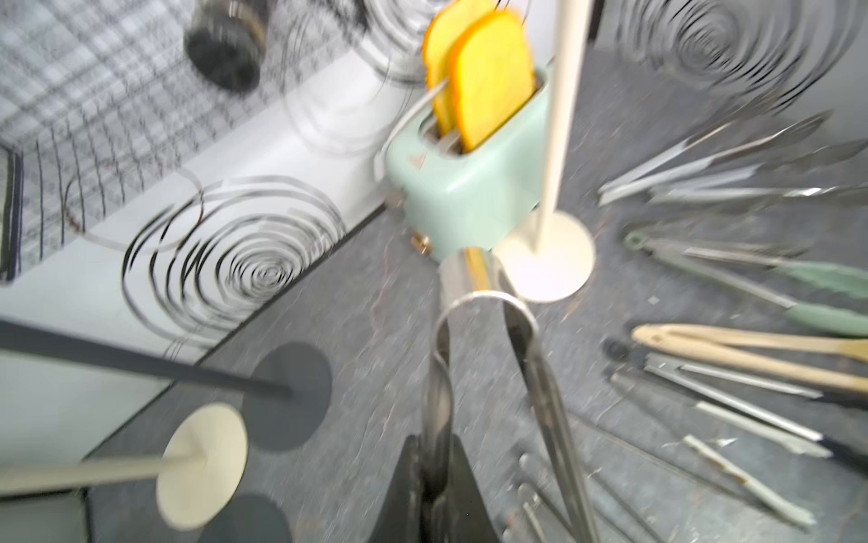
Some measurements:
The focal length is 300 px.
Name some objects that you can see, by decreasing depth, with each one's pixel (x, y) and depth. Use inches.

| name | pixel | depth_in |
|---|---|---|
| white paper towel holder | [548, 257] | 17.0 |
| dark gray stand | [272, 425] | 16.7 |
| white paper towel holder | [202, 465] | 16.4 |
| mint green toaster | [453, 200] | 13.0 |
| wooden tongs | [711, 344] | 12.8 |
| black pepper grinder | [225, 40] | 7.1 |

